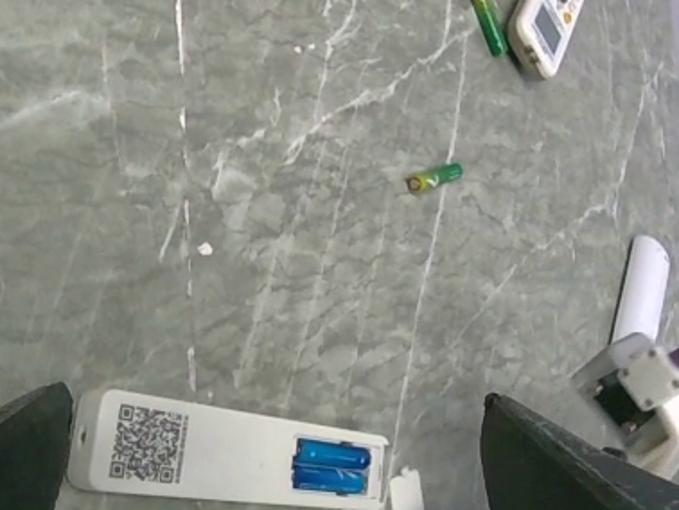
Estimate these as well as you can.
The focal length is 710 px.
Q: For this image, determine the depth of the surface at <146, 108>. I need it in inches. Number only.
A: 11.4
Q: Tell me how far into the scene the surface at <299, 8> sits, measured from the camera. I need it in inches. Number only.
A: 14.4
Q: Which is nearer to the camera, would you say: the surface at <599, 178> or the surface at <548, 453>?
A: surface at <548, 453>
Q: Compare the depth of the surface at <484, 272> and the surface at <232, 250>; which is closer to the camera?
A: surface at <232, 250>
Q: Less than 5.8 inches from the camera: is that where the surface at <333, 259> is? True or false?
A: False.
Q: Between the surface at <333, 259> and the surface at <548, 453>, what's the distance, in inches? Number only.
A: 9.8
Q: how far away is the surface at <484, 272> from the surface at <599, 178>
I need it in inches. Number only.
A: 7.7
